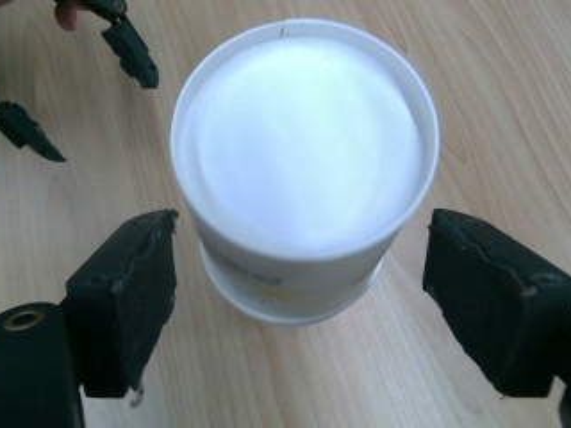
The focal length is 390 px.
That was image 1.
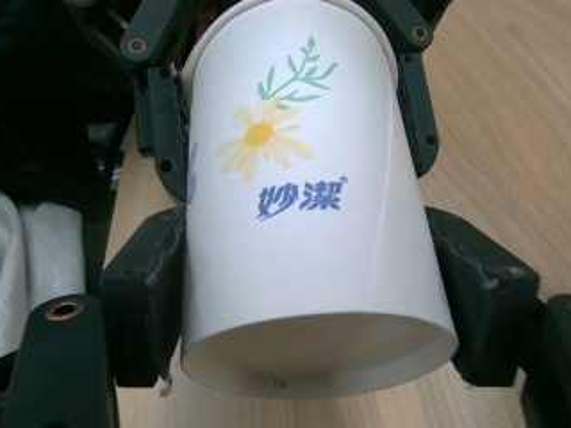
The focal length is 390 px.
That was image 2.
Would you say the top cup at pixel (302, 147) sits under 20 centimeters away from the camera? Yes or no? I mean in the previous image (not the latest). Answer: Yes.
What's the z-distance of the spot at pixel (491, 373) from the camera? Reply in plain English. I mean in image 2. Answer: The image puts the spot at pixel (491, 373) at a depth of 7.3 centimeters.
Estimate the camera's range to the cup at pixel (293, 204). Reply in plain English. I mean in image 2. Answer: In camera coordinates, the cup at pixel (293, 204) has a depth of 6.9 centimeters.
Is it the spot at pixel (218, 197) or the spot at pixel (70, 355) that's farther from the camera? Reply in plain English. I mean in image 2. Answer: Out of the spot at pixel (218, 197) and the spot at pixel (70, 355), the one further from the camera is the spot at pixel (218, 197).
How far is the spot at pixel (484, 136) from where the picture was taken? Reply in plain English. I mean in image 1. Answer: Looking through the camera, the spot at pixel (484, 136) is about 28.6 centimeters away.
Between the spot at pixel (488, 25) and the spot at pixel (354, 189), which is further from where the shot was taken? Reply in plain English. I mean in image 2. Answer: Between the spot at pixel (354, 189) and the spot at pixel (488, 25), the more distant from the lens is the spot at pixel (488, 25).
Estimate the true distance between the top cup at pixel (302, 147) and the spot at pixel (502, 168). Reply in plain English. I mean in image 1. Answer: From the top cup at pixel (302, 147) to the spot at pixel (502, 168) it is 22.1 centimeters.
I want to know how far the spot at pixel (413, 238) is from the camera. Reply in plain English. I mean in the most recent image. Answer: The spot at pixel (413, 238) has a depth from the camera of 7.2 centimeters.
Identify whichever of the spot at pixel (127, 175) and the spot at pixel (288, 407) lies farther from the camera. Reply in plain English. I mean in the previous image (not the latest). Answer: Of the spot at pixel (127, 175) and the spot at pixel (288, 407), the more distant from the viewpoint is the spot at pixel (127, 175).
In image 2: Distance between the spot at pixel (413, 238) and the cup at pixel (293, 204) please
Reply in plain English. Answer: Going straight from the spot at pixel (413, 238) to the cup at pixel (293, 204) covers 2.3 centimeters.
